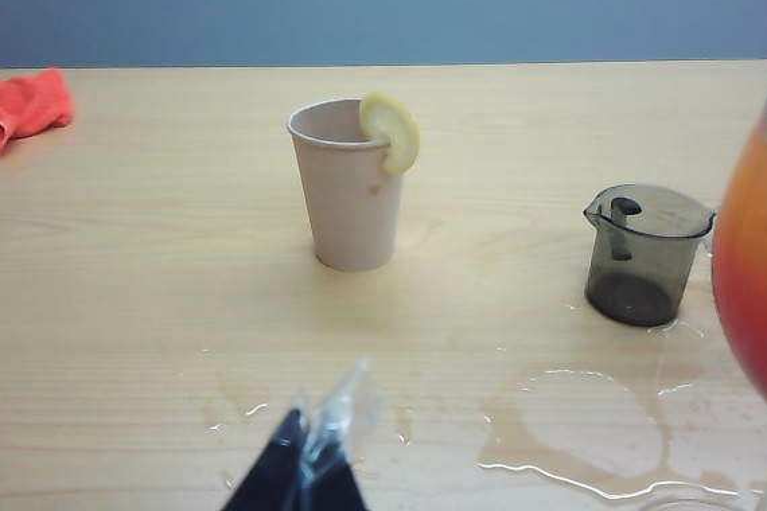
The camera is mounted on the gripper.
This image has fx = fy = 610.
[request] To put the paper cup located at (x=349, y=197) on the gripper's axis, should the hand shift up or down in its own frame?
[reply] down
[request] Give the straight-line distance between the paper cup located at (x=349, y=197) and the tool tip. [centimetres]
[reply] 26.4 cm
